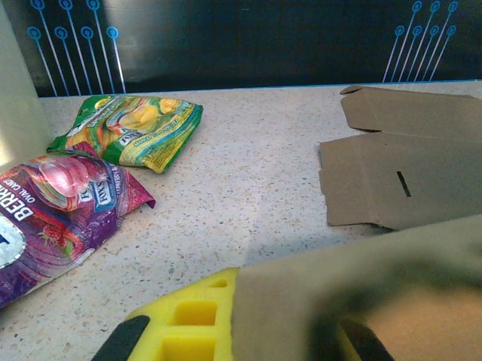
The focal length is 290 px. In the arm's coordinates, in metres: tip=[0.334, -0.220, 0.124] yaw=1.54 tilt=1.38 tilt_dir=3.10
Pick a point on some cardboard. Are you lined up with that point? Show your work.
Cardboard: pixel (409, 174)
Where the gripper would land, going straight down: below the image
Error right in the image ≈ 0.183 m
Error up in the image ≈ 0.202 m
Image right, in the arm's axes = (cos(yaw), sin(yaw)) = (cos(1.54), sin(1.54)) = (0.031, 1.000)
Image up, in the arm's axes = (-sin(yaw), cos(yaw)) = (-1.000, 0.031)
Move = error right × image right + error up × image up = 0.183 × (0.031, 1.000) + 0.202 × (-1.000, 0.031) = (-0.196, 0.189) m
New position = tip + move = (0.334, -0.220) + (-0.196, 0.189) = (0.138, -0.031) m
Distance to move = √((-0.196)² + 0.189²) = 0.272 m
Lined up (within 0.02 m)? 0.272 ≥ 0.02, so no
